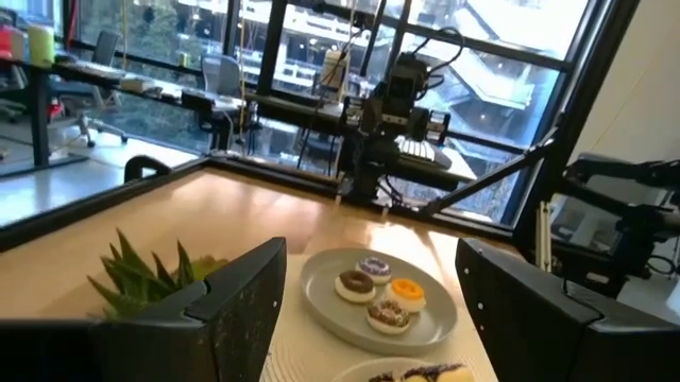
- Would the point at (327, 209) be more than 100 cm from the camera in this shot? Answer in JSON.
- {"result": false}
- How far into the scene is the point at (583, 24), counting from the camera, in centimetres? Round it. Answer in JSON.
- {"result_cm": 311}
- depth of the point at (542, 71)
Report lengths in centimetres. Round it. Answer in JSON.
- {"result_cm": 330}
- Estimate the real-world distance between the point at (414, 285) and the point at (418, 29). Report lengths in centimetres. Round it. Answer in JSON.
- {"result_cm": 336}
